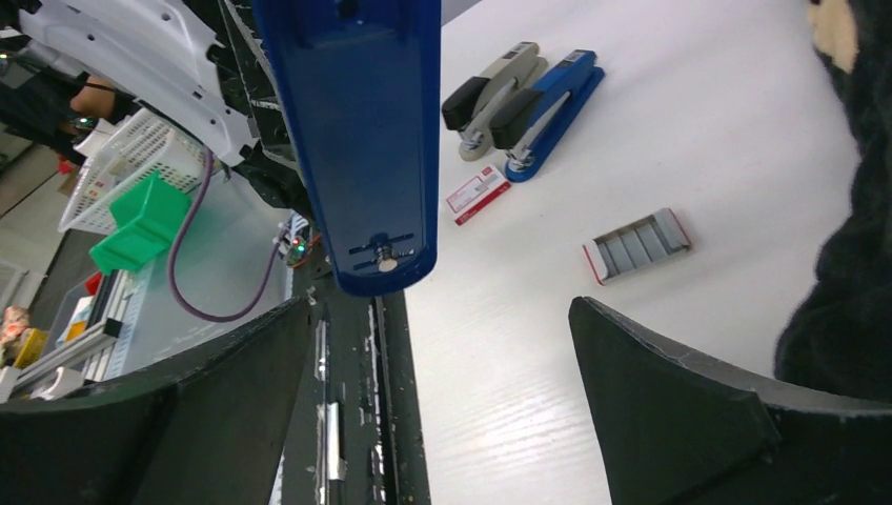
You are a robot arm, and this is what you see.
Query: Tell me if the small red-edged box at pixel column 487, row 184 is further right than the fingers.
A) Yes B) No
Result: A
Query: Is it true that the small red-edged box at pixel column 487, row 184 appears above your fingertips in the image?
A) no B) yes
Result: B
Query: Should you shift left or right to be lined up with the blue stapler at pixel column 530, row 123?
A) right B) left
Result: A
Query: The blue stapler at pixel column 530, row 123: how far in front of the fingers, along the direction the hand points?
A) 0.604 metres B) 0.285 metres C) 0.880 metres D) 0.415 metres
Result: B
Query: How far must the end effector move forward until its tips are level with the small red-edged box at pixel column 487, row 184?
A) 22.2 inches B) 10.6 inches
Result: B
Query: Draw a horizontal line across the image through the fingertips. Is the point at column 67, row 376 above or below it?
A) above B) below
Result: B
